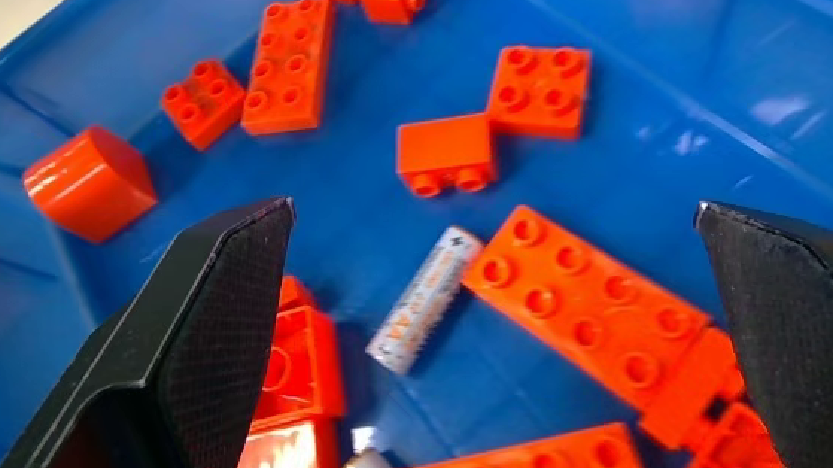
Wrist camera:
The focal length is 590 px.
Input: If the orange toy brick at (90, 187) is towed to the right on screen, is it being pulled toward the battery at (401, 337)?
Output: yes
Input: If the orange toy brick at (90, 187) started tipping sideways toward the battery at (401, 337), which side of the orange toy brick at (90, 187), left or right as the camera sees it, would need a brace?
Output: right
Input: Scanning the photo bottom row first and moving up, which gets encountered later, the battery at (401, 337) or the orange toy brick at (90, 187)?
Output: the orange toy brick
